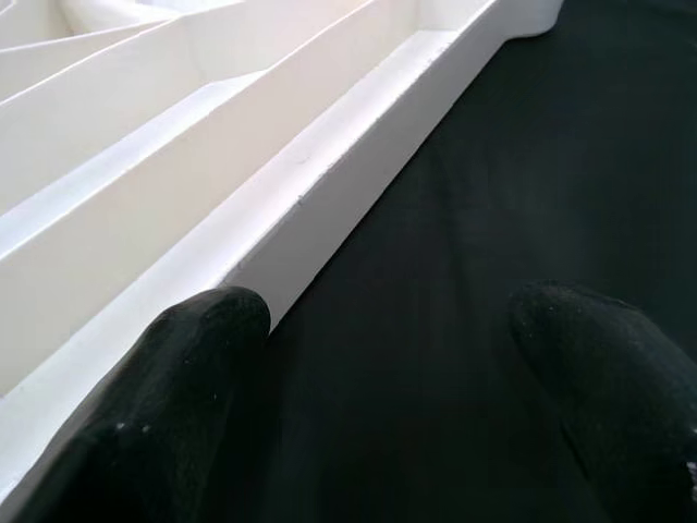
Which one is closer up, the spot at (x=474, y=92) or the spot at (x=646, y=439)?
A. the spot at (x=646, y=439) B. the spot at (x=474, y=92)
Answer: A
The spot at (x=620, y=389) — depth?
A. 2.2 centimeters B. 3.8 centimeters C. 11.3 centimeters D. 6.6 centimeters
Answer: D
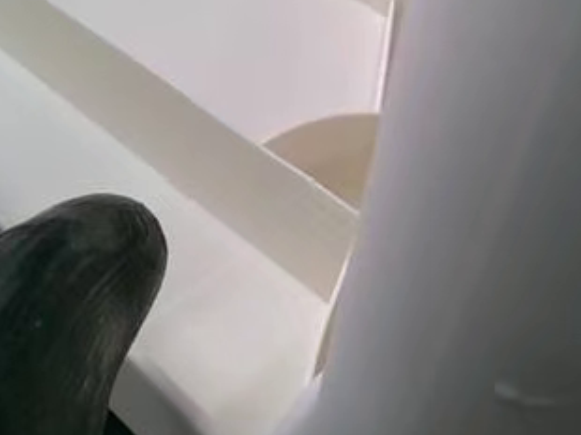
Which one is closer up, the spot at (x=538, y=225) or the spot at (x=235, y=227)?
A. the spot at (x=235, y=227) B. the spot at (x=538, y=225)
Answer: B
The spot at (x=62, y=51) — depth?
A. 9.8 centimeters B. 6.8 centimeters C. 14.1 centimeters D. 20.4 centimeters
Answer: C
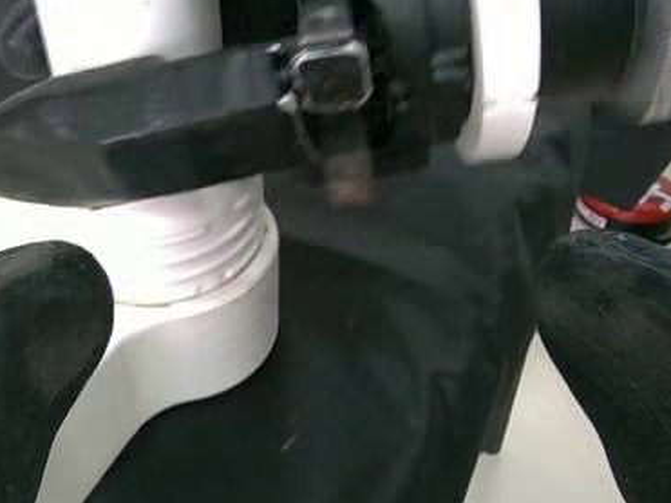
Which one is closer up, the spot at (x=22, y=190) or the spot at (x=301, y=422)?
A. the spot at (x=301, y=422) B. the spot at (x=22, y=190)
Answer: B
The spot at (x=216, y=290) — depth?
A. 13.7 centimeters B. 19.6 centimeters C. 9.6 centimeters D. 6.8 centimeters
Answer: B
